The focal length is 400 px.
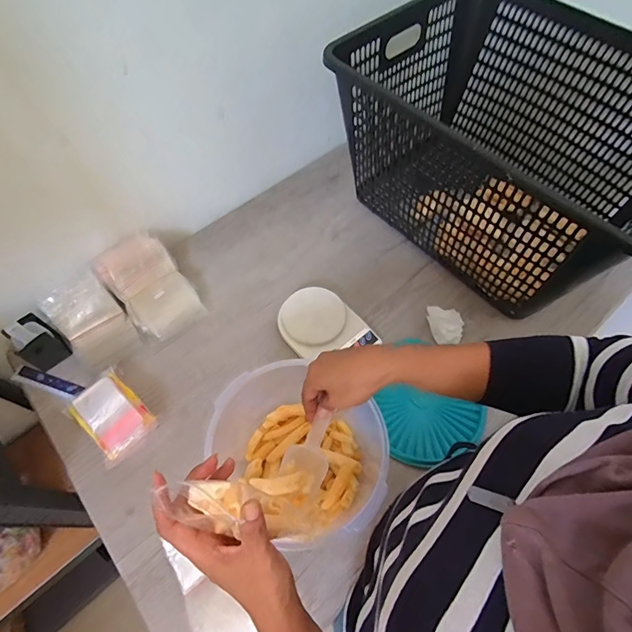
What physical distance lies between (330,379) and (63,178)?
0.53 m

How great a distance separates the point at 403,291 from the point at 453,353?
1.259 ft

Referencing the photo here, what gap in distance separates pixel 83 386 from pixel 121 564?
290 mm

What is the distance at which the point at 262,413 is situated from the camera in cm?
62.9

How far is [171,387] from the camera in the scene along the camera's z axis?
0.67 metres

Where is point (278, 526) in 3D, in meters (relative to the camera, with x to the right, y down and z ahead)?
(-0.032, 0.181, 0.341)

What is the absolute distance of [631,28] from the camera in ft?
2.15

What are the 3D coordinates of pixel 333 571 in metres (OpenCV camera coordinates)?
(0.024, 0.360, 0.558)

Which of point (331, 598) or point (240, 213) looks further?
point (240, 213)

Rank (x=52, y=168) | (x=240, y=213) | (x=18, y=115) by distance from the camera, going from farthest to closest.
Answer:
(x=240, y=213) → (x=52, y=168) → (x=18, y=115)

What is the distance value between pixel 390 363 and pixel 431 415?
303 mm

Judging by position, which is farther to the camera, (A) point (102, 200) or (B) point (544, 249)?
(A) point (102, 200)

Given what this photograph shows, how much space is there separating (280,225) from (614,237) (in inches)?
23.14

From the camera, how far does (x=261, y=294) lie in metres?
0.76

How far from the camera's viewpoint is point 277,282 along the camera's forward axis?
77.8 centimetres

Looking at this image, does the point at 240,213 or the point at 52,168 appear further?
the point at 240,213

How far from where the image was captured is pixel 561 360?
1.323 feet

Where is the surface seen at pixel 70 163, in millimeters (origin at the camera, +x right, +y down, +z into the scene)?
(-367, -227, 591)

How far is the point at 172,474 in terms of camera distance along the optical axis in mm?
641

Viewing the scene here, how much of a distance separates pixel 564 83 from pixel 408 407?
0.67 metres

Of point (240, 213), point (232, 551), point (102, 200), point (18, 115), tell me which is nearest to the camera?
point (232, 551)

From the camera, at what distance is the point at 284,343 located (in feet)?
2.39

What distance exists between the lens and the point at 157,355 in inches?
27.21
